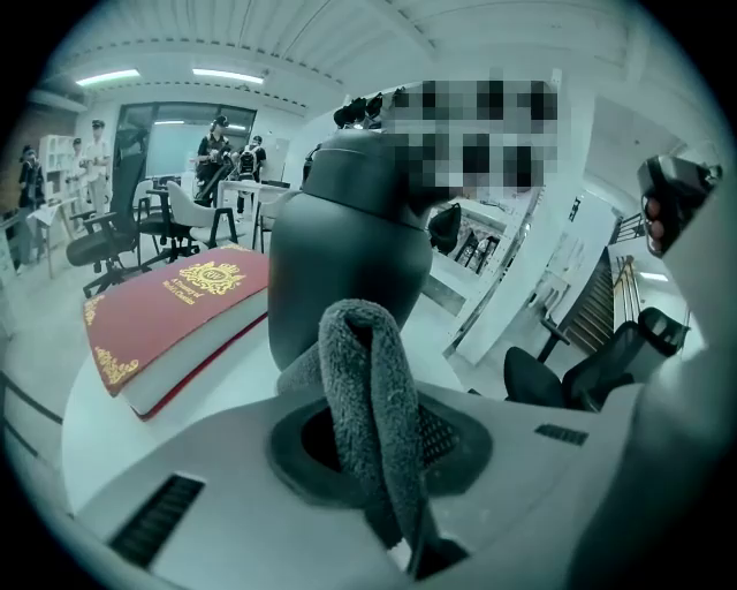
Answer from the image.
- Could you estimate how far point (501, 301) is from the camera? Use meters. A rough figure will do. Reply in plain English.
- The range from the camera to point (501, 301) is 1.09 metres.
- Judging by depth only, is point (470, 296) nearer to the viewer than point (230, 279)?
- no
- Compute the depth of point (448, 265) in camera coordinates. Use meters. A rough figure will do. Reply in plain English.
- The camera is separated from point (448, 265) by 1.19 metres.
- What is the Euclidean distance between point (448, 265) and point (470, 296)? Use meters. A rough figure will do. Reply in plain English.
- The distance from point (448, 265) to point (470, 296) is 0.41 metres.
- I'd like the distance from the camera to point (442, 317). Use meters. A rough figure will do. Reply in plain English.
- The camera is separated from point (442, 317) by 1.47 metres.
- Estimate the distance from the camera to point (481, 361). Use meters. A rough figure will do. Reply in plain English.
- The distance between the camera and point (481, 361) comes out to 1.33 metres.
